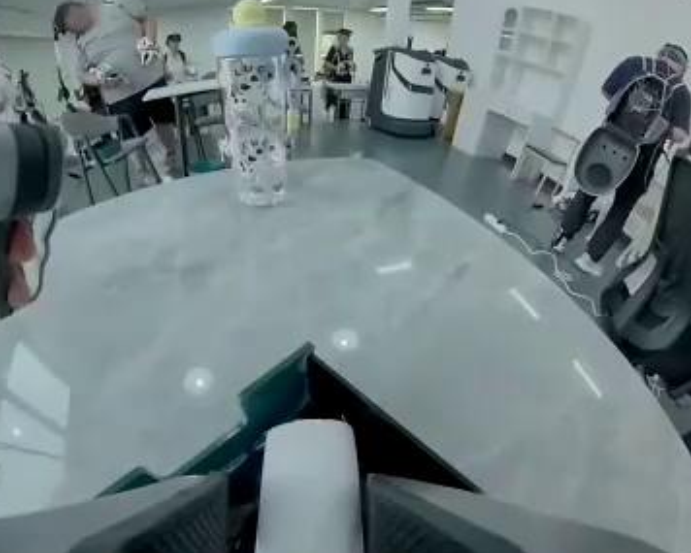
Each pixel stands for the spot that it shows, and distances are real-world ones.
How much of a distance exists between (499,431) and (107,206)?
1.923 feet

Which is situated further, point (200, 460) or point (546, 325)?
point (546, 325)

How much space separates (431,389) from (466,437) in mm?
44

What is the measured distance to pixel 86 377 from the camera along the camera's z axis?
6.79 inches

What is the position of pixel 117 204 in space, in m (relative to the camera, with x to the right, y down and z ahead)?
(-0.361, -0.133, 0.393)

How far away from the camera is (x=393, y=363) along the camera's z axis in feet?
0.739

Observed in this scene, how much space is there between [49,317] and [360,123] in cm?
433.3

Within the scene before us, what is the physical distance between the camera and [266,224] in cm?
36.3

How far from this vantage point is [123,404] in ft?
0.534

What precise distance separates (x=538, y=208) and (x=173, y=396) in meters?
3.262

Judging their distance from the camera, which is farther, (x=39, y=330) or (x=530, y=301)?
(x=530, y=301)

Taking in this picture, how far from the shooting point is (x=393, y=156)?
303.8 centimetres

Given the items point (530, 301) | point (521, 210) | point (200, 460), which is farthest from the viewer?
point (521, 210)

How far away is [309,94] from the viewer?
3.490 m

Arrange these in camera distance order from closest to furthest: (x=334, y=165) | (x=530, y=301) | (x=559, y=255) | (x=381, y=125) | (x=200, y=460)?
1. (x=200, y=460)
2. (x=530, y=301)
3. (x=334, y=165)
4. (x=559, y=255)
5. (x=381, y=125)

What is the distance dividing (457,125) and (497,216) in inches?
75.85

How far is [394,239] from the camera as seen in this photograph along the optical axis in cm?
36.4

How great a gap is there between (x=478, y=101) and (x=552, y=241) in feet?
6.928

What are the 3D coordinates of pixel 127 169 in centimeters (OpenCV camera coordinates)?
(-165.8, -91.9, 191.2)

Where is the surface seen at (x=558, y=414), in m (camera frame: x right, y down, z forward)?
(0.183, 0.105, 0.208)

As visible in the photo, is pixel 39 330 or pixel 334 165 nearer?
pixel 39 330

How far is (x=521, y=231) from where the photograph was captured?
7.254ft

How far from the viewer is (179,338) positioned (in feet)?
0.710
